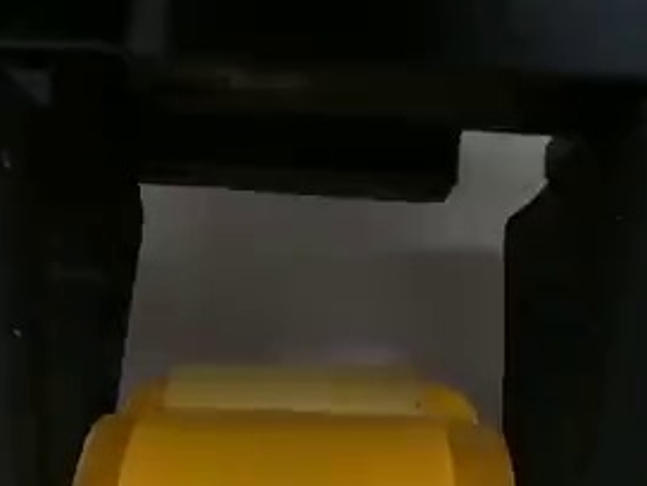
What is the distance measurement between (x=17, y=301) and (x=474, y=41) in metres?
0.053

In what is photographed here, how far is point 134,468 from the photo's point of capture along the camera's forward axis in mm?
87

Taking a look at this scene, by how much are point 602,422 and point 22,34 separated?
0.238 ft

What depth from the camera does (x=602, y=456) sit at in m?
0.098

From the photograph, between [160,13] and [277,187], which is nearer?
[160,13]

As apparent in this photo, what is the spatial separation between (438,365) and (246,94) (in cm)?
6.6

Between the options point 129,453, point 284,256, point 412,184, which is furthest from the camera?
point 284,256

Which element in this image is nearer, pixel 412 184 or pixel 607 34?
pixel 607 34

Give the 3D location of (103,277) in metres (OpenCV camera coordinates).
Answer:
(-0.030, 0.005, 0.127)

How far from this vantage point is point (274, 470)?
87mm

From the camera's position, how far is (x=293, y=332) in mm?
160

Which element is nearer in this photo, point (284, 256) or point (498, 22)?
point (498, 22)

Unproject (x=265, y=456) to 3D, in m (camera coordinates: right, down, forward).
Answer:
(-0.006, 0.021, 0.089)

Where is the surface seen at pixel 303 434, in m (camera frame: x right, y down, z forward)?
(-0.002, 0.019, 0.092)

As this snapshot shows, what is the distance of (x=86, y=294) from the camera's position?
0.392 ft

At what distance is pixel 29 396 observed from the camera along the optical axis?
99mm

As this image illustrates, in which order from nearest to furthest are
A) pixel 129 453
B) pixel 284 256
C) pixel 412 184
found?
pixel 129 453 → pixel 412 184 → pixel 284 256

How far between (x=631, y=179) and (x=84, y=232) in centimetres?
6.6

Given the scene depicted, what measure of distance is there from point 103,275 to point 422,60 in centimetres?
5.7

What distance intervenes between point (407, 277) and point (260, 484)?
85 mm

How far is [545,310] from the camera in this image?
0.119 meters

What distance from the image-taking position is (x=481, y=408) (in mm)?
152

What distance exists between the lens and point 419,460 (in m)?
0.089
